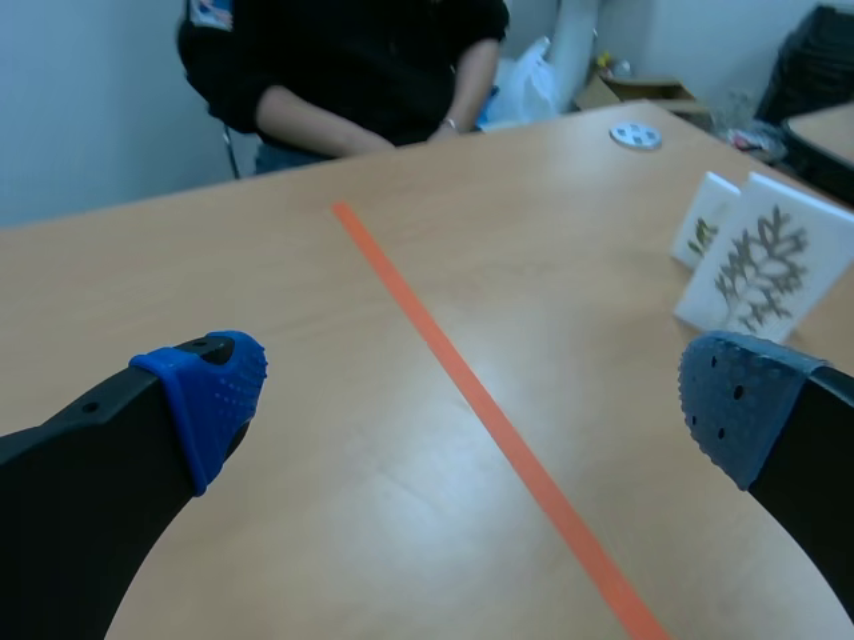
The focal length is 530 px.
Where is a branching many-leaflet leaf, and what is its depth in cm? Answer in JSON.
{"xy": [763, 256], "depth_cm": 42.4}
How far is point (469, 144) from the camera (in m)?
0.716
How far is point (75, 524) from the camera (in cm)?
6.7
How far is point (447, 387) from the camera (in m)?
0.430
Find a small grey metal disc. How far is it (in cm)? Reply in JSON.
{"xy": [637, 135], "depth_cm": 76.3}
